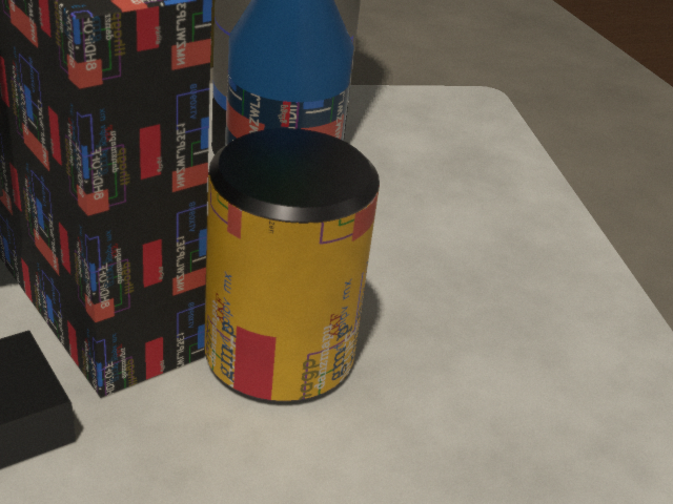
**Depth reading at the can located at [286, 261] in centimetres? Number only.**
39.1

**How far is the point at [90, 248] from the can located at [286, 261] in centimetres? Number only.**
7.9

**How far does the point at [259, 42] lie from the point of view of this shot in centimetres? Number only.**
45.5

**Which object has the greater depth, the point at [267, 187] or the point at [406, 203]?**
point at [406, 203]

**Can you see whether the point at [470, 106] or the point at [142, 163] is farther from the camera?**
point at [470, 106]

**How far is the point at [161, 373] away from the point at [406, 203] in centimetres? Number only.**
21.3

